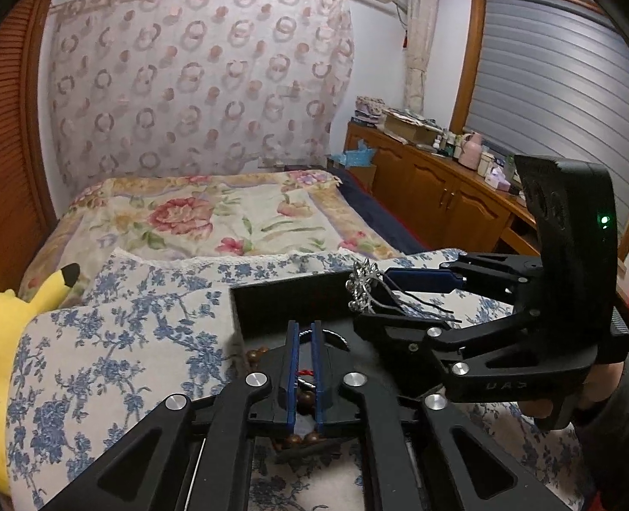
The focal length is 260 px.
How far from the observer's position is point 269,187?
1.16 metres

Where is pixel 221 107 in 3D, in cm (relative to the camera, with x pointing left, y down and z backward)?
(64.8, -105.7, -153.9)

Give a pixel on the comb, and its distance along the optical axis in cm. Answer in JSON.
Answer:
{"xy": [364, 287], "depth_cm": 17.0}

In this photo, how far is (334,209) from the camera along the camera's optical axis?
3.578ft

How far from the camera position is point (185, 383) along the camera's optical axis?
0.566ft

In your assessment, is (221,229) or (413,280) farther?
(221,229)

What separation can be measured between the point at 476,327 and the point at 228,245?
2.463 ft

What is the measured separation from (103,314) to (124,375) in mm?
81

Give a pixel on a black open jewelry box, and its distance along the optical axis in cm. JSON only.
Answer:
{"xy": [290, 298], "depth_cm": 21.6}

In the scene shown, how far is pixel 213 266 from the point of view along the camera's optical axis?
2.150 feet

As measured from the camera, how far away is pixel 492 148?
138.2 centimetres

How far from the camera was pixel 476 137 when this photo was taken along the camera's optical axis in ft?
4.20

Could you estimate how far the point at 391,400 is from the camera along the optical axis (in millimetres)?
66

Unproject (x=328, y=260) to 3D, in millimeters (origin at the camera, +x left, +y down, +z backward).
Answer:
(-35, 12, -666)

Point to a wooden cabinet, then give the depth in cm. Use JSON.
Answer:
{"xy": [446, 192], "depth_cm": 133.8}

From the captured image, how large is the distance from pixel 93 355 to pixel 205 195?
96.4cm

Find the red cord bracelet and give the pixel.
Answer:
[305,373]

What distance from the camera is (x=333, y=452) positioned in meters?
0.15

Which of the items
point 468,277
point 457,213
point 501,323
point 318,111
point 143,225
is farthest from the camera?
point 318,111

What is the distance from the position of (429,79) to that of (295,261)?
6.436 feet

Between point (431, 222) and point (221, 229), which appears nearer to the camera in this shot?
point (221, 229)
